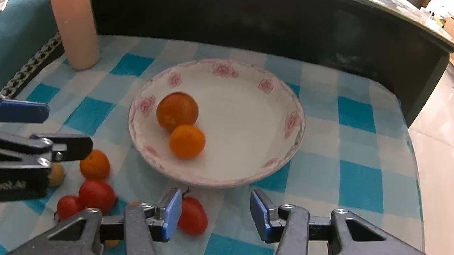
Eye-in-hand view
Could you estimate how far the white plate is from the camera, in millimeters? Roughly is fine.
That's 243 mm.
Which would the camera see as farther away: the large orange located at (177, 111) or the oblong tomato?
It would be the large orange.
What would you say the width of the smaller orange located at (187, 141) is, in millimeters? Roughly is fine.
34 mm or so.
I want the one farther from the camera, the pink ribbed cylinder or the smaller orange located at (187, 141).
The pink ribbed cylinder is more distant.
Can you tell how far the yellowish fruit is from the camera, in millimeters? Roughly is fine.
The yellowish fruit sits about 206 mm away.
